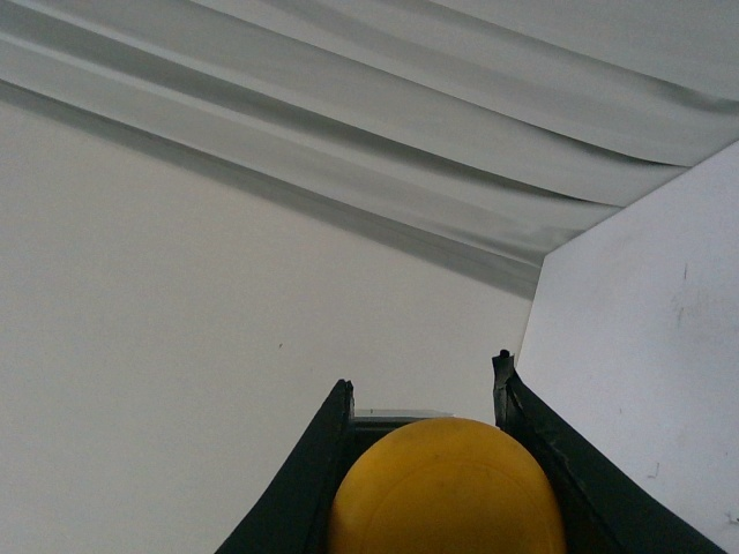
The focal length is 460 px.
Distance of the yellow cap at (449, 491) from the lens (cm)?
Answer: That's 6.6 cm.
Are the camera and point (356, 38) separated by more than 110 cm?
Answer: Nope
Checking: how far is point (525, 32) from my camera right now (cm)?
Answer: Roughly 39.3 cm.
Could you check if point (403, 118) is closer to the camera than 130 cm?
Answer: Yep
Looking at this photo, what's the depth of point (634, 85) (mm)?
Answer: About 426 mm from the camera.
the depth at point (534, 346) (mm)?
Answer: Close to 799 mm.
